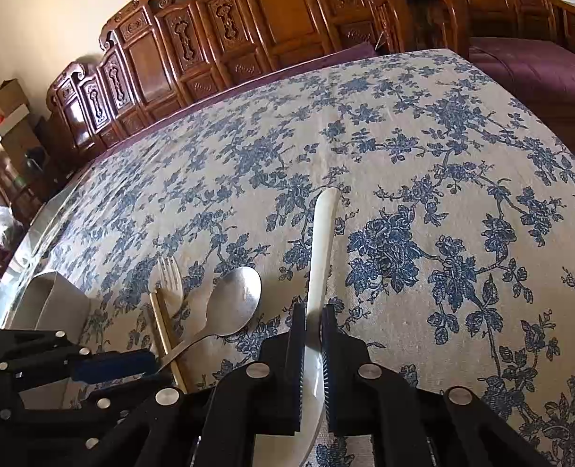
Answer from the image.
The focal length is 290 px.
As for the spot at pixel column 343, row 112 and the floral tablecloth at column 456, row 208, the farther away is the spot at pixel column 343, row 112.
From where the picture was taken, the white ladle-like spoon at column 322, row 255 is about 147 millimeters away.
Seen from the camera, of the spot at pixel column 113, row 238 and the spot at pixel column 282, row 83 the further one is the spot at pixel column 282, row 83.
